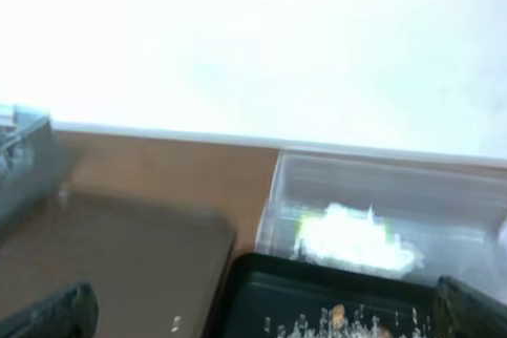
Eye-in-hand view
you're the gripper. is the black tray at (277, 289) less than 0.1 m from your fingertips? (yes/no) No.
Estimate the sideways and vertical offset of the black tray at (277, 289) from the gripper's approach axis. Right: 0.022 m, down: 0.207 m.
